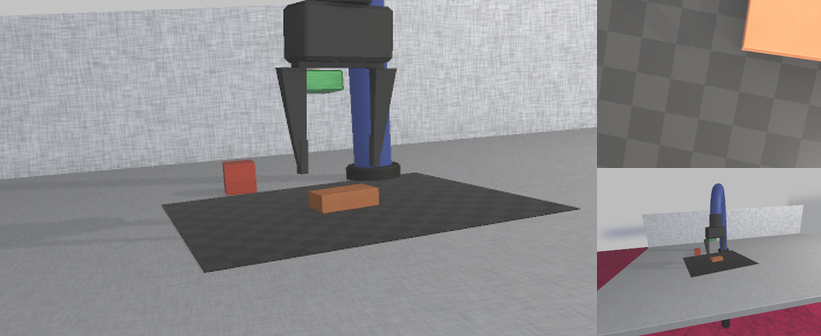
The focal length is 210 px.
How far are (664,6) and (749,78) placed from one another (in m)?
0.077

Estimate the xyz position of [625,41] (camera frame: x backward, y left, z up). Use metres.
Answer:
(-0.149, 0.059, 0.030)

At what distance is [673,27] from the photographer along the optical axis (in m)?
0.145

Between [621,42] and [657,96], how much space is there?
0.150ft

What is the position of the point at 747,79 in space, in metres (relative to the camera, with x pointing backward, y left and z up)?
(-0.142, -0.027, 0.004)

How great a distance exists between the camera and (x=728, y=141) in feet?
0.484

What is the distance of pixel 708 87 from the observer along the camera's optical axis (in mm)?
146

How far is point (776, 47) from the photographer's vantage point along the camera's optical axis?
11.7cm

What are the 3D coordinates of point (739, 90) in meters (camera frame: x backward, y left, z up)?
(-0.144, -0.022, -0.005)

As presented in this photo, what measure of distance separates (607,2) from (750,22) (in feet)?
0.334

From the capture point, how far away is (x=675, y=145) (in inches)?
5.98

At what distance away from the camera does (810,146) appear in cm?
14.2

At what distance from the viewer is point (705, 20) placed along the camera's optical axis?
142 mm

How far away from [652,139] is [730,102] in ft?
0.208

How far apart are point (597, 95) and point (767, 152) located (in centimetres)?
12.9

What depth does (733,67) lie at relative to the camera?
14.3 cm

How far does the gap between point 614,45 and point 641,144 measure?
2.89 inches

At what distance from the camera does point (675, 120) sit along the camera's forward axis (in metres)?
0.150
